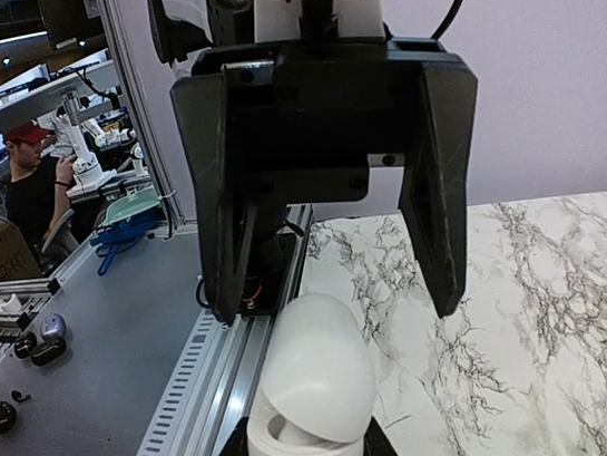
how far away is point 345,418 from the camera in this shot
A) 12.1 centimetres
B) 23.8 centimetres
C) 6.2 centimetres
C)
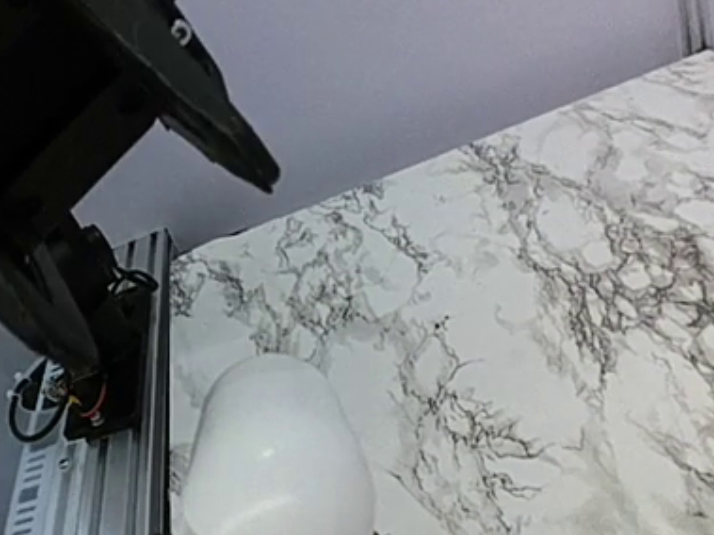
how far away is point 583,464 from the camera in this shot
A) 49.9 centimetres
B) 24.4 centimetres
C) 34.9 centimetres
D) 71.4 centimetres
C)
